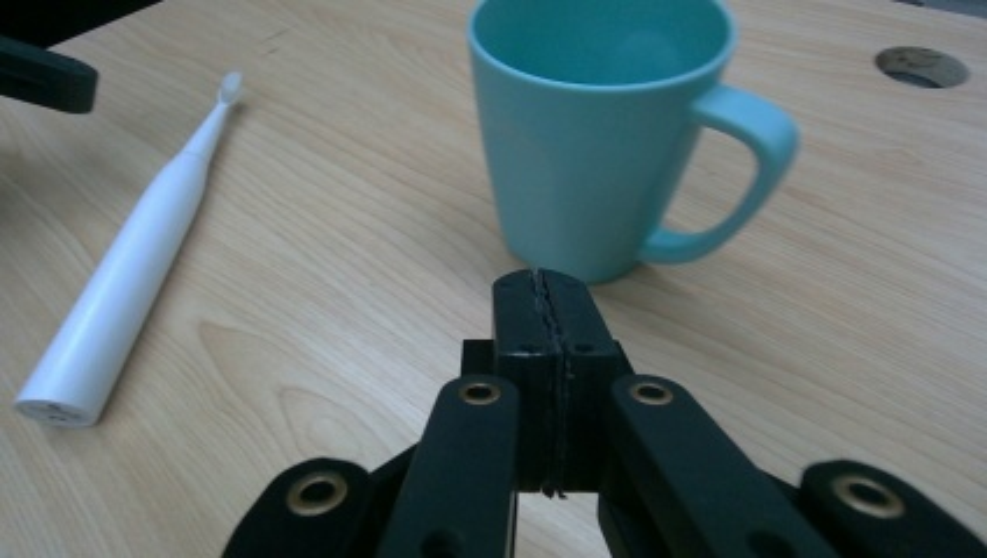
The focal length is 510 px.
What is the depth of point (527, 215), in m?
0.202
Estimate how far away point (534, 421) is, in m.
0.079
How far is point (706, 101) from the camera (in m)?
0.150
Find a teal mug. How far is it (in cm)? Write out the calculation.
Position in the image: (606, 129)
Endpoints: (483, 141), (797, 141)
Span in the image = 797 - 483 = 314 px
Actual span: about 10.1 cm
Depth = focal length * actual span / span in the image = 510 * 10.1 / 314 = 16.4 cm
